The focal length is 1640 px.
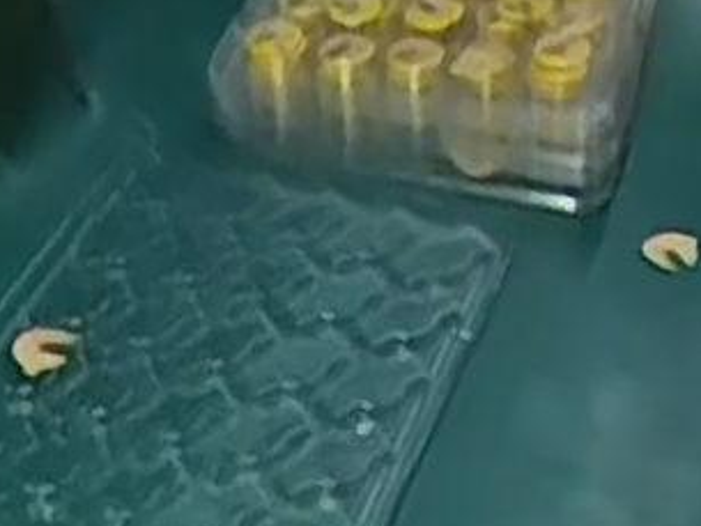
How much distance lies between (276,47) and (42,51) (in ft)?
0.27

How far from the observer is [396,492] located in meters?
0.47

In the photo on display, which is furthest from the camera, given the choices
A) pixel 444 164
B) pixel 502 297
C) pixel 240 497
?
pixel 444 164

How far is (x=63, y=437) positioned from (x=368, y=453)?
91 millimetres

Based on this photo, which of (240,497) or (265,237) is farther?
(265,237)

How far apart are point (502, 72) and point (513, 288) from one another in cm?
7.9

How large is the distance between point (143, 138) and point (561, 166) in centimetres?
15.0

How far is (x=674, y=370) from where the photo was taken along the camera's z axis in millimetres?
523

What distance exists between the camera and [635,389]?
20.22 inches

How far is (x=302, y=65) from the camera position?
1.892 ft

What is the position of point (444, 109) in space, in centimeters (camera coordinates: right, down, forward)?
(3.3, -5.4, 56.8)

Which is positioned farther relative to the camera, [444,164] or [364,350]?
[444,164]

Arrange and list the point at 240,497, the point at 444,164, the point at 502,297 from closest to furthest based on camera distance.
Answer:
the point at 240,497 < the point at 502,297 < the point at 444,164

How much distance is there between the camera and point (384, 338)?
519 millimetres

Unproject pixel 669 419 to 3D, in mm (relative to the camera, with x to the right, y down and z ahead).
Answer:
(99, 48, 508)

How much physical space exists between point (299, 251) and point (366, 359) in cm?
5.1

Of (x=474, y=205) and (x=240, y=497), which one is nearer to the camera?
(x=240, y=497)

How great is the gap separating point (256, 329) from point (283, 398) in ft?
0.10

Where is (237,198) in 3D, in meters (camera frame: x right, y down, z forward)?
(-0.039, -0.022, 0.569)

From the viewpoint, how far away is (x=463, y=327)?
1.720ft

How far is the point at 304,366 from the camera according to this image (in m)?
0.51

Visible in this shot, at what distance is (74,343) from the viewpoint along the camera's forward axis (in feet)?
1.69

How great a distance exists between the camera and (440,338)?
1.699 ft
